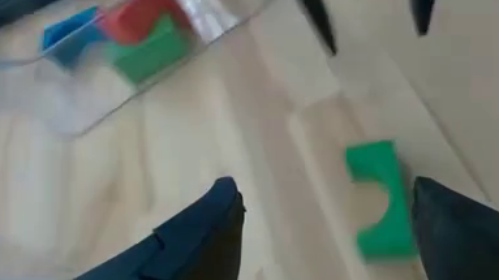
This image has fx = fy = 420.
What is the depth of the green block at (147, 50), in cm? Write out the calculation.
Physical size ~ 6.3 cm
Endpoints: (116, 68), (182, 32)
Size in pixels = sqrt((182 - 116)**2 + (68 - 32)**2) = 75 px
Depth = focal length * physical size / size in pixels = 420 * 6.3 / 75 = 35.3 cm
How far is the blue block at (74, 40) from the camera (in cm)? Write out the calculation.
Physical size ~ 3.6 cm
Endpoints: (65, 20), (81, 55)
Size in pixels = sqrt((81 - 65)**2 + (55 - 20)**2) = 38 px
Depth = focal length * physical size / size in pixels = 420 * 3.6 / 38 = 39.8 cm
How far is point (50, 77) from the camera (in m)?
0.415
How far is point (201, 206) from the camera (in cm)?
8.7
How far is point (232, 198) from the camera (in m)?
0.092
